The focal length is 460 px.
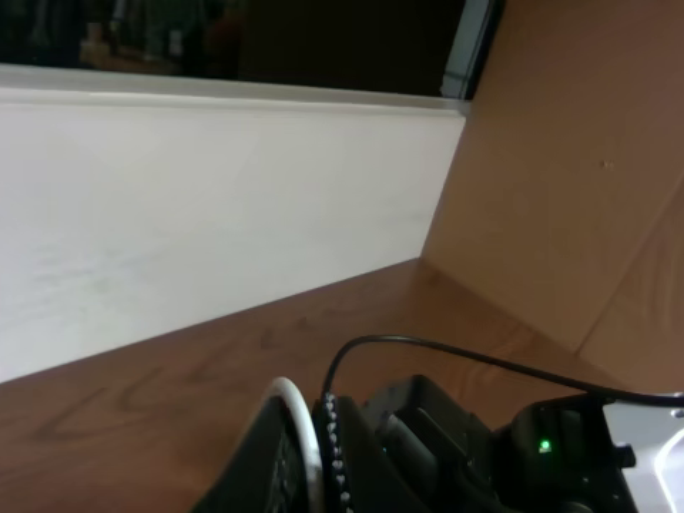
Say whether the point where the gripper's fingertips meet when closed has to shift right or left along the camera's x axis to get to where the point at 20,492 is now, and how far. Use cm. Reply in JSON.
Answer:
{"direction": "left", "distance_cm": 32.3}

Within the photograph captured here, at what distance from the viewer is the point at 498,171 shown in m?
1.01

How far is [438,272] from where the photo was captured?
114.6cm

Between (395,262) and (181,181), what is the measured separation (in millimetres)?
633

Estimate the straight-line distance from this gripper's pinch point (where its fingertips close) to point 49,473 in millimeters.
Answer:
528

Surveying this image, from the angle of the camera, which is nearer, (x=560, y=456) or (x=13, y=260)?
(x=560, y=456)

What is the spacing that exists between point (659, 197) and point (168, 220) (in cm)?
80.5

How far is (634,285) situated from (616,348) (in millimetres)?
129

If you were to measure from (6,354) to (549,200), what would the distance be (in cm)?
95.0

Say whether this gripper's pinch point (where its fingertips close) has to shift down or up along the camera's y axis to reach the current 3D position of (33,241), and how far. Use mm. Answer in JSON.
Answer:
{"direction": "up", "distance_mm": 51}

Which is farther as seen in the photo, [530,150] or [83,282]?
[530,150]

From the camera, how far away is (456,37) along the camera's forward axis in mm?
1016

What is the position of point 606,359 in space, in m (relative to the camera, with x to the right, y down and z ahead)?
(0.511, 0.201, 0.930)

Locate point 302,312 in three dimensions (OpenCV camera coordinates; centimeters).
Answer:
(-7.4, 10.4, 85.7)

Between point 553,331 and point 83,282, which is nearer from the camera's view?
point 83,282

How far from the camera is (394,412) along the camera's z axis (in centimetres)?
30.8

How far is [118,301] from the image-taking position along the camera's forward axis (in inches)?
24.51

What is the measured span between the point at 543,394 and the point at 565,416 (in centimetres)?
57.0

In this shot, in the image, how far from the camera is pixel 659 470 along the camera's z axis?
0.26m

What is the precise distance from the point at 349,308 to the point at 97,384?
468 millimetres

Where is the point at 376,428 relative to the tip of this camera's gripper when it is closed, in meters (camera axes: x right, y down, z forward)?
(0.031, 0.082, 0.219)

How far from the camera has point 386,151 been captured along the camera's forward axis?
0.89m

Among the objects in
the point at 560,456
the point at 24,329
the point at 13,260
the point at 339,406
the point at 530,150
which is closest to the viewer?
the point at 339,406

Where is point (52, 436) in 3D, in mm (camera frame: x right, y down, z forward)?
(-337, 210, 511)

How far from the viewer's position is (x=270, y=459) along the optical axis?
0.07 metres

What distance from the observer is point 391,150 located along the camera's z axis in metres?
0.90

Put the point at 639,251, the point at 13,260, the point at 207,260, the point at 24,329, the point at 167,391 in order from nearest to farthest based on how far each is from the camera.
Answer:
1. the point at 13,260
2. the point at 24,329
3. the point at 167,391
4. the point at 207,260
5. the point at 639,251
